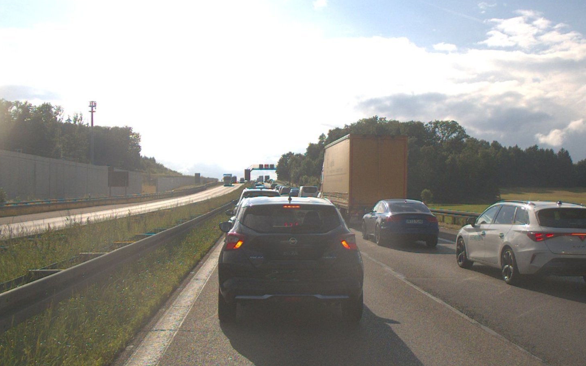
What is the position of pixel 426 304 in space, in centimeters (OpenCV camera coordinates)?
(187, 162, 915)

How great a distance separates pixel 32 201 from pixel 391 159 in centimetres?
4248

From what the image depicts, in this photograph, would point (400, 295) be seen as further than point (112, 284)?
Yes

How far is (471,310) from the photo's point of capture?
867cm

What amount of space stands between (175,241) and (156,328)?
313 inches

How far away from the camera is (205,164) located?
7.59m

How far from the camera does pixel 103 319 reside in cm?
676

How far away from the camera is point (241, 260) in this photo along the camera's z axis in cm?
749

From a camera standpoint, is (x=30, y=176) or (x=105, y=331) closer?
(x=105, y=331)

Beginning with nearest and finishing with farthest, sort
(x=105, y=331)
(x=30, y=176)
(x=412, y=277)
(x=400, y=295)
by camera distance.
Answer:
(x=105, y=331) < (x=400, y=295) < (x=412, y=277) < (x=30, y=176)

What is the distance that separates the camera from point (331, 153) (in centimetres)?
3506

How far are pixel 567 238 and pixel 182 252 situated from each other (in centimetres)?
761

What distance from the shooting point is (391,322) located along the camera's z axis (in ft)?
25.6

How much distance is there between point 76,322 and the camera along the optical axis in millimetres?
6351

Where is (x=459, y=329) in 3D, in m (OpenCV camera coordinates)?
(1.89, 1.58, 7.37)

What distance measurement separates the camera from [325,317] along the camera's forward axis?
8065 millimetres

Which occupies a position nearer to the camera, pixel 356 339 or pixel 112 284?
pixel 356 339

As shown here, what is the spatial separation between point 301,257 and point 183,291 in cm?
337

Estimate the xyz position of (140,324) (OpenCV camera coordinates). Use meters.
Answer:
(-1.73, 1.54, 7.44)

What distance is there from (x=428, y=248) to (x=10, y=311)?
1531cm

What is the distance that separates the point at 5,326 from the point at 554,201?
9460 millimetres

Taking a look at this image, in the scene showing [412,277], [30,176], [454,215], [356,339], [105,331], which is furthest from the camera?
[30,176]

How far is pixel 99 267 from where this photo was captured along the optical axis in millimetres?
7902
